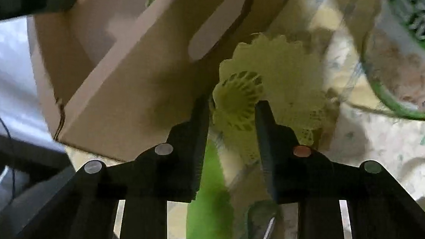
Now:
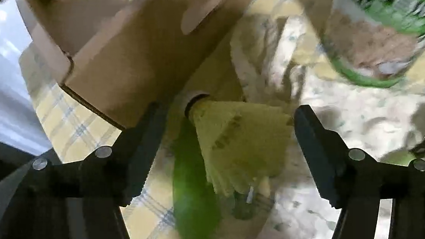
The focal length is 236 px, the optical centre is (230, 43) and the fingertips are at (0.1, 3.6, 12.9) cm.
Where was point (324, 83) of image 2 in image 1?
[362, 115]
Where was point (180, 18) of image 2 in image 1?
[187, 46]
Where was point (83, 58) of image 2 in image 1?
[75, 107]
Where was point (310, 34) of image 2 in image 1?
[349, 52]
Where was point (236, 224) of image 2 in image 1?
out of view
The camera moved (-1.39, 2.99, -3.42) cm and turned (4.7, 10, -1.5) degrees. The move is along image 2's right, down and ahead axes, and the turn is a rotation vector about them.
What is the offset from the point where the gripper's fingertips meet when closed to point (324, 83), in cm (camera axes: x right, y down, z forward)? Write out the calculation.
Same point in image 1: (362, 115)
Lens distortion: too large to triangulate
Estimated depth ~ 17.5 cm
Right of the camera ~ 7.5 cm
Down from the camera ~ 3.1 cm
From the fingertips = (right, down, depth) - fingertips = (7.5, 3.1, 17.5) - (0.1, 3.6, 12.9) = (7.4, -0.5, 4.6) cm
Between the fingers? no
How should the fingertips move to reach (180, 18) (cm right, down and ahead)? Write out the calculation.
Same point in image 1: (187, 46)
Lens distortion: small
Without the rotation = (187, 46) rotated by (-4.7, -10, 1.5) degrees = (142, 64)
Shift in y = 64 - 18 = 46 px
Pixels from centre = 64 - 43 = 21 px
Depth = (focal length * move down - pixels from centre * move ahead) / shift = (236 * 2.99 - 21 * (-3.42)) / 46 = (705.64 - (-71.82)) / 46 = 777.46 / 46 = 16.9 cm
Right of the camera = (x - centre x) * depth / focal length = (180 - 230) * 16.9 / 236 = -3.6 cm
Down from the camera = (y - centre y) * depth / focal length = (18 - 43) * 16.9 / 236 = -1.8 cm
From the fingertips = (right, down, depth) - fingertips = (-3.6, -1.8, 16.9) - (0.1, 3.6, 12.9) = (-3.7, -5.4, 4.0) cm
Between the fingers? no
